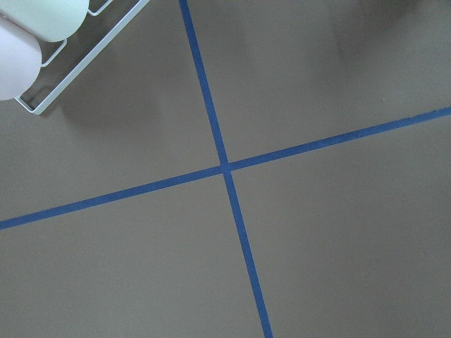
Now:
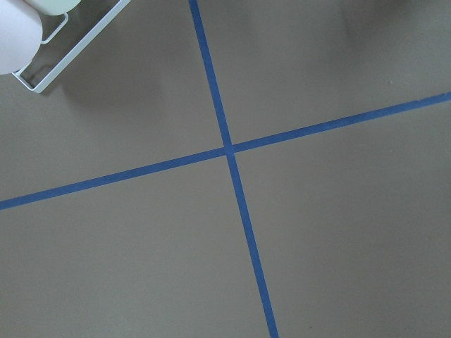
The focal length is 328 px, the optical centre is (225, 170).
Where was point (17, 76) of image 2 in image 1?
[18, 99]
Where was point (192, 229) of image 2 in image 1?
[190, 246]
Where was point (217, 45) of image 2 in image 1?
[213, 65]
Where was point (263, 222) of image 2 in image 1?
[260, 238]
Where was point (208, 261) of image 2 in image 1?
[207, 278]
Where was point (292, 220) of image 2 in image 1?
[288, 236]
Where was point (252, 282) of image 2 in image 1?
[250, 298]
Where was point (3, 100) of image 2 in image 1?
[4, 121]
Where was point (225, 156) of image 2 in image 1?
[221, 174]
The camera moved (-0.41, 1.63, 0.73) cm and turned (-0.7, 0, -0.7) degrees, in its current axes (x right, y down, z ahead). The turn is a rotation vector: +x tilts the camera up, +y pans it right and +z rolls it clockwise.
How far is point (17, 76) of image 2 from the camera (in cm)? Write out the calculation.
Same point in image 1: (18, 99)
Lens distortion: small
Corrected for the turn = (18, 99) rotated by (0.7, 0, 0.7) degrees = (18, 92)
Disparity in y = 92 - 76 = 16 px
Pixels from centre = 92 - 170 = -78 px
Depth = (focal length * move down - pixels from centre * move ahead) / disparity = (328 * 1.63 - (-78) * 0.73) / 16 = (534.64 - (-56.94)) / 16 = 591.58 / 16 = 37.0 cm
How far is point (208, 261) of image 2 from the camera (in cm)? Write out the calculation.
Same point in image 1: (207, 278)
Lens distortion: small
Corrected for the turn = (207, 278) rotated by (0.7, 0, 0.7) degrees = (206, 273)
Disparity in y = 273 - 261 = 12 px
Pixels from centre = 273 - 170 = 103 px
Depth = (focal length * move down - pixels from centre * move ahead) / disparity = (328 * 1.63 - 103 * 0.73) / 12 = (534.64 - 75.19) / 12 = 459.45 / 12 = 38.3 cm
